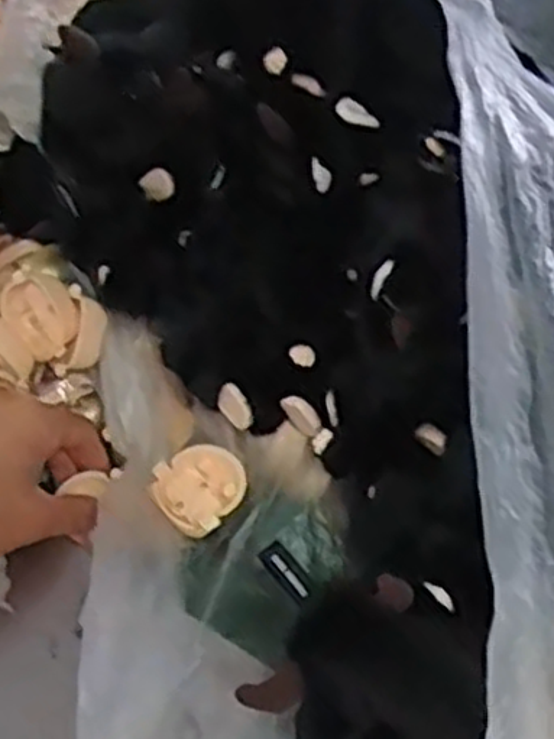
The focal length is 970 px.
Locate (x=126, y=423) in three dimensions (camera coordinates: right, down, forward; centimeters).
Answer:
(-8.3, 3.0, 52.9)

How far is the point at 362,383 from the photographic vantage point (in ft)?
1.581

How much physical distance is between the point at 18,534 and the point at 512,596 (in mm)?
228

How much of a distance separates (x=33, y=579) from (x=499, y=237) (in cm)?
26.9

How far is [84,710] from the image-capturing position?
0.392 m

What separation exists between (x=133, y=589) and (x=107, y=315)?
0.173m

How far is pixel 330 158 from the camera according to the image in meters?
0.531

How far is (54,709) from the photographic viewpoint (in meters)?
0.415

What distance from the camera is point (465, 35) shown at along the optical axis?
51.5 cm

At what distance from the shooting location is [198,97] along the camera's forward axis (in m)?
0.537

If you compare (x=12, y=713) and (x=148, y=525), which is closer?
(x=12, y=713)

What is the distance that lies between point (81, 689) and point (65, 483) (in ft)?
0.483

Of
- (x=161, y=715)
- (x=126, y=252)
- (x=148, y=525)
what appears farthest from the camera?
(x=126, y=252)

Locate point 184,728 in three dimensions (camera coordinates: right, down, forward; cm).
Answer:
(-4.1, 15.9, 41.4)

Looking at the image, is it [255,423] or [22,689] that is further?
[255,423]

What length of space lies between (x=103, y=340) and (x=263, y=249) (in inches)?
4.28

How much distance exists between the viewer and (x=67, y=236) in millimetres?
579

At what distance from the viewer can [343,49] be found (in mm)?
526

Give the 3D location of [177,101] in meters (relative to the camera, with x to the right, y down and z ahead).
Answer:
(-0.054, -0.140, 0.532)

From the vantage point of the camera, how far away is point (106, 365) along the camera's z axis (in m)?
0.553

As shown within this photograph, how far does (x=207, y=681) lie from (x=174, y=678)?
0.053ft

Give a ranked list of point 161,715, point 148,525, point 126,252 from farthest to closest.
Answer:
point 126,252 > point 148,525 > point 161,715
